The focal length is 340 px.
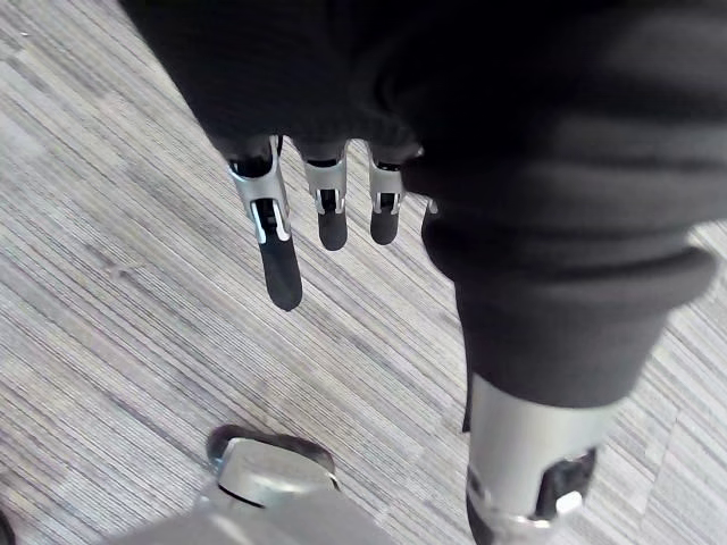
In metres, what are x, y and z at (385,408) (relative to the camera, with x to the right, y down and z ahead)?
(0.022, 0.207, 0.578)

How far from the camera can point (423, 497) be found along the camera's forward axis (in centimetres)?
57.6

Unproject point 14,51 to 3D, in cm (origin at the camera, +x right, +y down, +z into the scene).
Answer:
(-52.4, -34.1, 49.1)

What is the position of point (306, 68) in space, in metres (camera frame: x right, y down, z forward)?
(-0.013, -0.041, 0.066)

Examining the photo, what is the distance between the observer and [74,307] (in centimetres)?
47.6

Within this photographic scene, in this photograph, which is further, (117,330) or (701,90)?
(117,330)

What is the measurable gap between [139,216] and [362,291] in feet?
1.167

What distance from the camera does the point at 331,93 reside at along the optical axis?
7.0 centimetres

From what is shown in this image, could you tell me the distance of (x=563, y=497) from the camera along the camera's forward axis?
0.080 m

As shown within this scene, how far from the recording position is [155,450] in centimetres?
48.1

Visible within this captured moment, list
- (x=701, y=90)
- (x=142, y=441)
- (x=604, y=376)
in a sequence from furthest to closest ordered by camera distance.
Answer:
(x=142, y=441)
(x=604, y=376)
(x=701, y=90)

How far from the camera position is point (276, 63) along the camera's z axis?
6.6cm

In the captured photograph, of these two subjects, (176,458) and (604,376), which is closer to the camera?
(604,376)

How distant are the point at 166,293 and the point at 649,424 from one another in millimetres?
963

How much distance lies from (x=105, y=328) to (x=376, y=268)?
40.9 centimetres

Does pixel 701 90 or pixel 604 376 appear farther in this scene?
pixel 604 376

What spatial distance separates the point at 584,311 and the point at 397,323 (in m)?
0.547

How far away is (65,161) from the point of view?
1.618 feet

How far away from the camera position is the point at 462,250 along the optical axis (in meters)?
0.065

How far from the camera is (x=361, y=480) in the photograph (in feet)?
1.813

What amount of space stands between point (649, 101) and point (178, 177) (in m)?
0.607

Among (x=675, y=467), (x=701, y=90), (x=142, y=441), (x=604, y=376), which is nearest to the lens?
(x=701, y=90)

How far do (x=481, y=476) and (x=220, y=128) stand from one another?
0.352ft
